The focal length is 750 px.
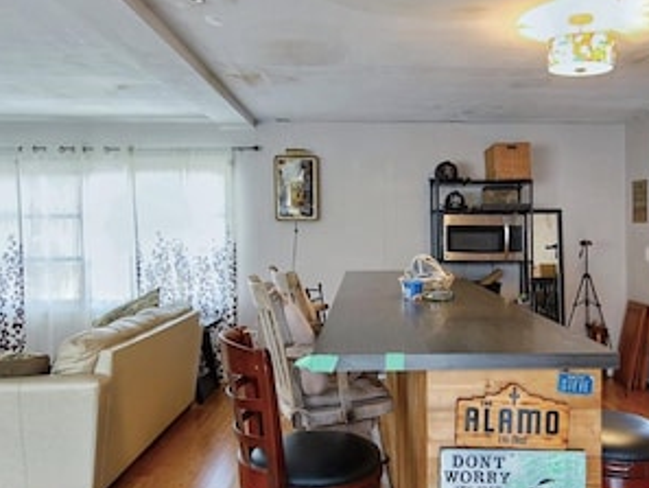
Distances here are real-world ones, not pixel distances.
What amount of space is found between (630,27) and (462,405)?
2.53 m

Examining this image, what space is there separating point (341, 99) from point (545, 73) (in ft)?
5.04

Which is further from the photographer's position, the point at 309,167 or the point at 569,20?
the point at 309,167

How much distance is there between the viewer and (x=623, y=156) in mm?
6422

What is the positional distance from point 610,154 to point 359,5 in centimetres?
390

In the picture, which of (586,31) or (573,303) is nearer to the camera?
(586,31)

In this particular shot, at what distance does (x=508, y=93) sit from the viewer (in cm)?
516

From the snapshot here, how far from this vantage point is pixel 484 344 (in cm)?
176

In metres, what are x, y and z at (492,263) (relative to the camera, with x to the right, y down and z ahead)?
(1.45, 0.17, 6.32)

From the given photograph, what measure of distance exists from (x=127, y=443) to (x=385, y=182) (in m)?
3.38

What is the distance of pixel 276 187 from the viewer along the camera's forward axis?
6.50m

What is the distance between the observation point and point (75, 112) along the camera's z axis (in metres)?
6.23

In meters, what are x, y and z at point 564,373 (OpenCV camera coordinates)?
(0.56, 0.30, 1.67)

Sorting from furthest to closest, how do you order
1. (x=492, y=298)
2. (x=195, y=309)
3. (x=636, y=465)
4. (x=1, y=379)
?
(x=195, y=309), (x=1, y=379), (x=492, y=298), (x=636, y=465)

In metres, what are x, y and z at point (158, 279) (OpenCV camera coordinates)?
(-1.38, 0.31, 6.48)

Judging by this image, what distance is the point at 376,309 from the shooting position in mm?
2592

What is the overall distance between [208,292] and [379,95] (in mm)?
2304

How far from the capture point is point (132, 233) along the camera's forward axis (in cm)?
652

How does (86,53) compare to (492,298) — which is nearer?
(492,298)

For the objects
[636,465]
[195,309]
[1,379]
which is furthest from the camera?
[195,309]

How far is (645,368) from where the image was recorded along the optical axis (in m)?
5.82

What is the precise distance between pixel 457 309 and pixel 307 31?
71.1 inches

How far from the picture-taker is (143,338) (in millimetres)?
4139
